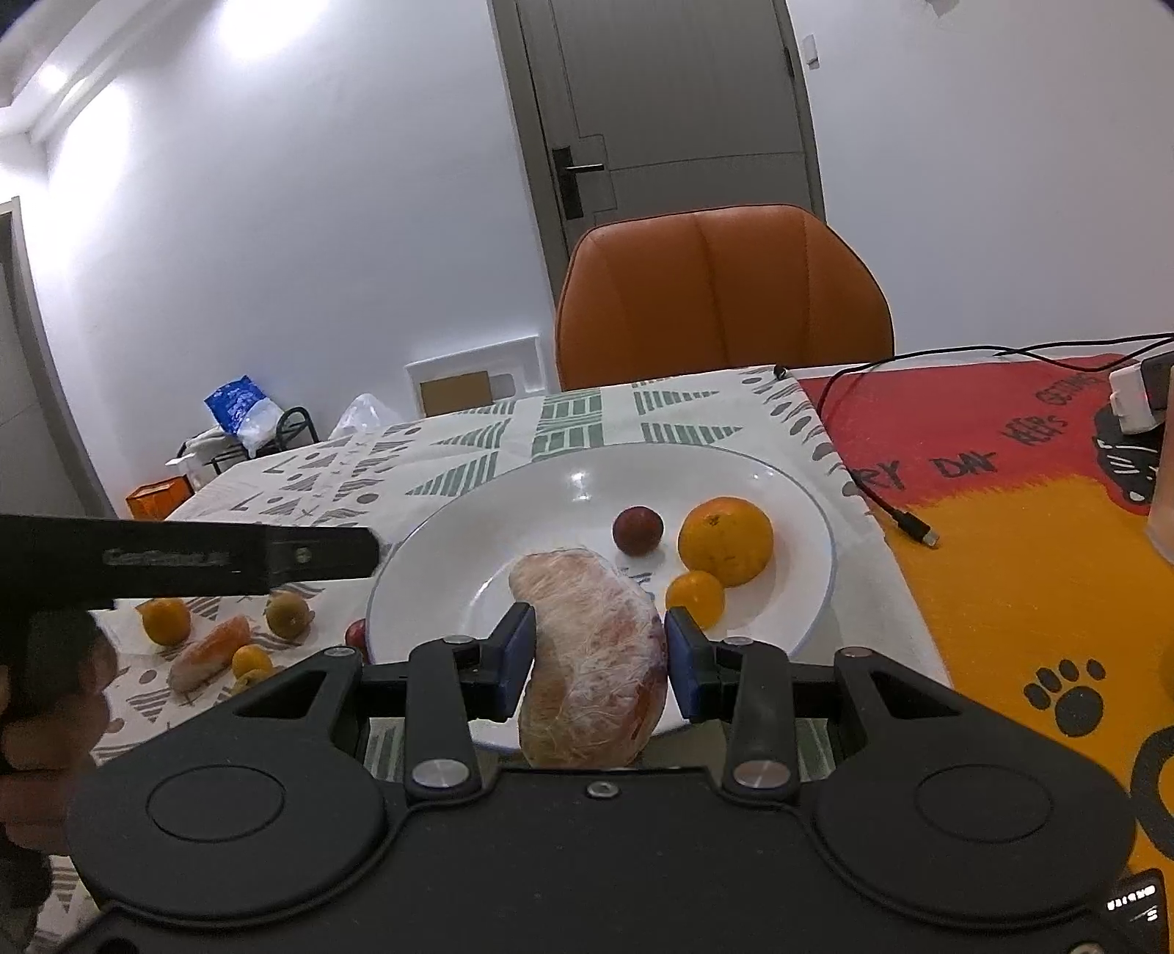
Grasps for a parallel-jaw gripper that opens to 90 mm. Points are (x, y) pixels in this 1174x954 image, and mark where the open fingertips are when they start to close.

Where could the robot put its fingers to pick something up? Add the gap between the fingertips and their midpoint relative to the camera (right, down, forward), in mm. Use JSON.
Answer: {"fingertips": [[253, 642], [333, 601]], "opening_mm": 58, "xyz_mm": [-184, 82, 280]}

